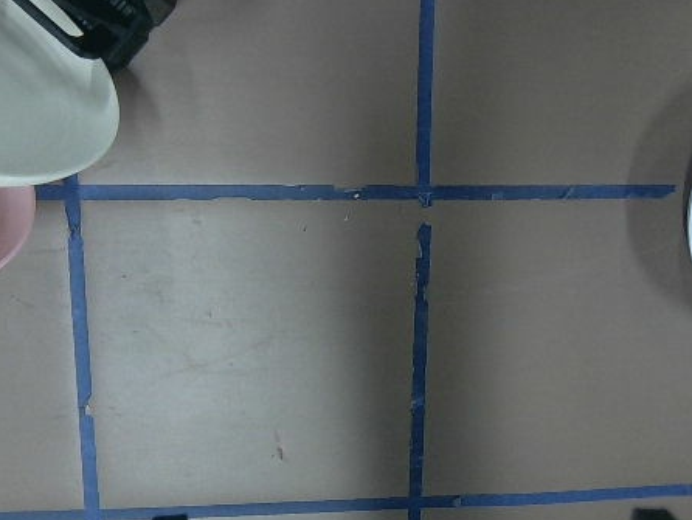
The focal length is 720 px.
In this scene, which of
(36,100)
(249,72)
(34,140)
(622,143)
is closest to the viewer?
(34,140)

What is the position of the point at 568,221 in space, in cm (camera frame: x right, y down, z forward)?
(16.2, -2.8, 52.3)

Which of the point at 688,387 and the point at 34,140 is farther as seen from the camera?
the point at 688,387

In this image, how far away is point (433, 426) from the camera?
54.4 cm

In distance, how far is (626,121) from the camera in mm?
513

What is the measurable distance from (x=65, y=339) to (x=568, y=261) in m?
0.365

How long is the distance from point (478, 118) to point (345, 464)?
0.897 feet

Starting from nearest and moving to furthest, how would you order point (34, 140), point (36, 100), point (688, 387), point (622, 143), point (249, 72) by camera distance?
point (34, 140)
point (36, 100)
point (249, 72)
point (622, 143)
point (688, 387)

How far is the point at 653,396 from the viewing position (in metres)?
0.556

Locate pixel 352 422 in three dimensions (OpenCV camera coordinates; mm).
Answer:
(5, 122, 538)

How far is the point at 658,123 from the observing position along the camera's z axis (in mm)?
516

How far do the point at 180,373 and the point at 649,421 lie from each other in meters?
0.362

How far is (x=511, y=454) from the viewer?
0.554 metres

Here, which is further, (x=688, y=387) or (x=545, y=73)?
(x=688, y=387)

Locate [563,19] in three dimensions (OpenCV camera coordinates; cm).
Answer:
(14.9, -16.5, 49.5)

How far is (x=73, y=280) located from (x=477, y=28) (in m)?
0.326

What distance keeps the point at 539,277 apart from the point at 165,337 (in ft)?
0.902

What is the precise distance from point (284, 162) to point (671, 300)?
30.7 cm

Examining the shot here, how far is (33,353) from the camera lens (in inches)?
19.92

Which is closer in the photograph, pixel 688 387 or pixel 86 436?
pixel 86 436

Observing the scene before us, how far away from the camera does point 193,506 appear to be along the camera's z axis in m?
0.539

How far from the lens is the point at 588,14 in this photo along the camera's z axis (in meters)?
0.496

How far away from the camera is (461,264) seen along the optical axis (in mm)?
522
